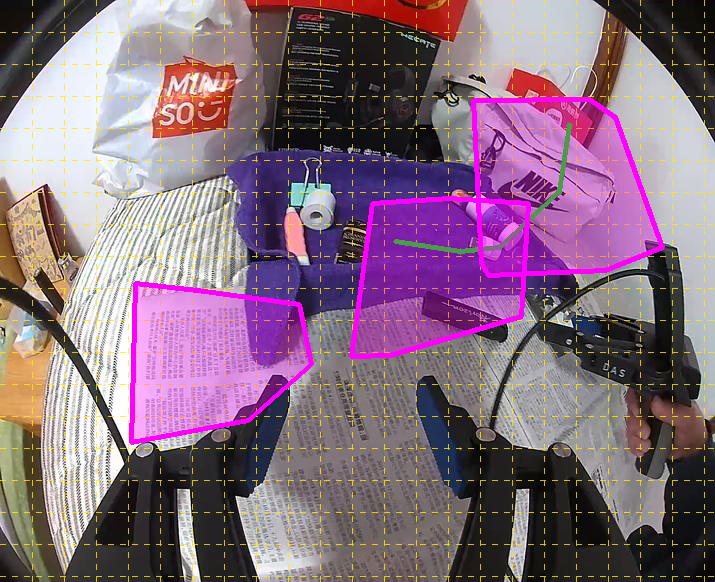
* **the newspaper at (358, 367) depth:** 178 mm
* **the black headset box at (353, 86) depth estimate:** 276 mm
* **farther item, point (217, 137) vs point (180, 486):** point (217, 137)
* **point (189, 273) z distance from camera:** 199 mm
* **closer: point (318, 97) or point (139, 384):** point (139, 384)
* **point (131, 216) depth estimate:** 227 mm
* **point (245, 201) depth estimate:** 211 mm
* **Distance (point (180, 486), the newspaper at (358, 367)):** 132 mm
